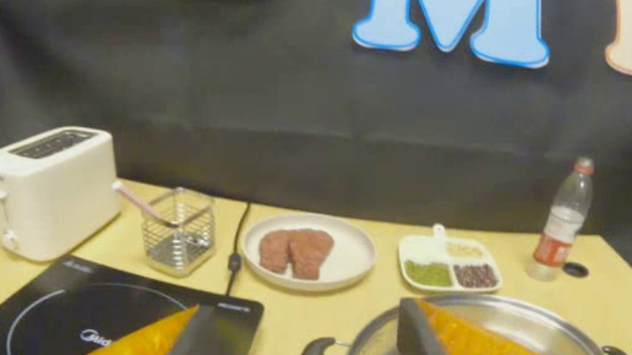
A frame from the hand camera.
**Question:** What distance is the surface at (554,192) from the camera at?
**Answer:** 691mm, roughly.

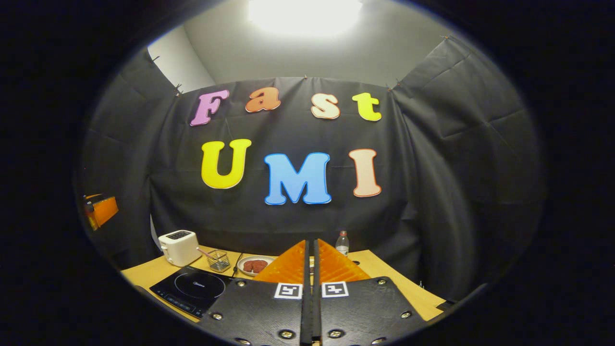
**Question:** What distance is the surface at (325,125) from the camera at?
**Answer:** 858mm, roughly.

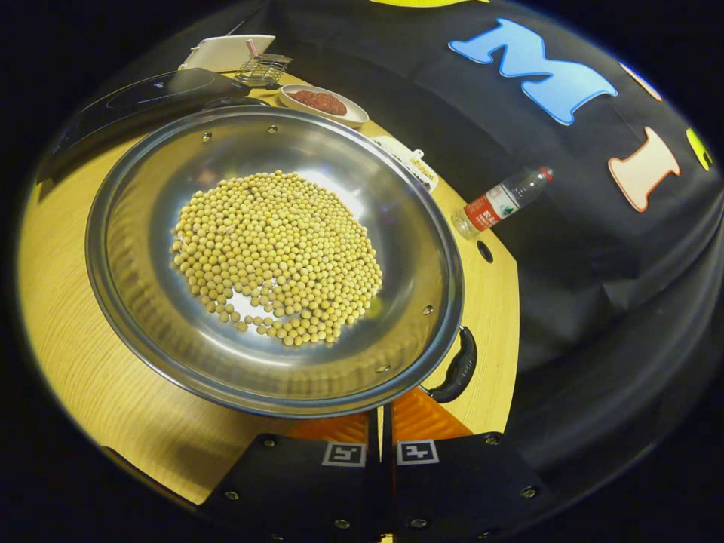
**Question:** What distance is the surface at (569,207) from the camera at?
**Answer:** 396mm, roughly.

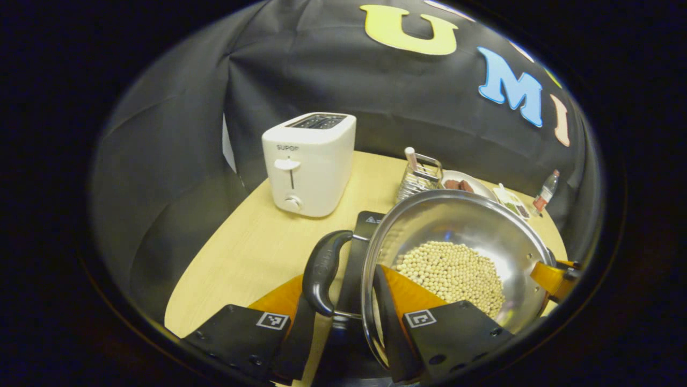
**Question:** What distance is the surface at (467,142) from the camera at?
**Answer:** 460mm, roughly.

